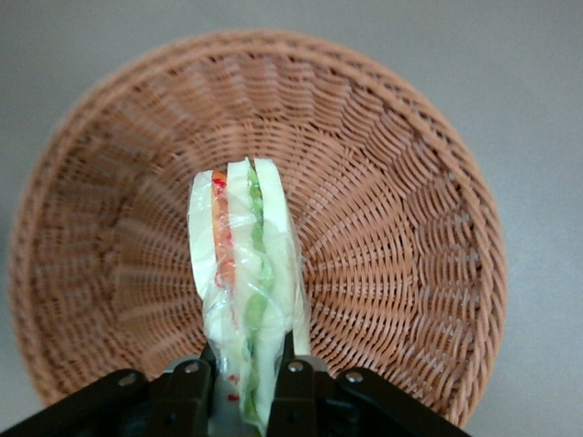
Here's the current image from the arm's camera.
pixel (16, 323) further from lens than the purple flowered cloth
not in view
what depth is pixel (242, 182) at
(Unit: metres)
0.164 m
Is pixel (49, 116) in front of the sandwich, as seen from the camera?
no
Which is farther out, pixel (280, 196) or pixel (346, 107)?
pixel (346, 107)
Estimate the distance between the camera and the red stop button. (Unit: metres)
not in frame
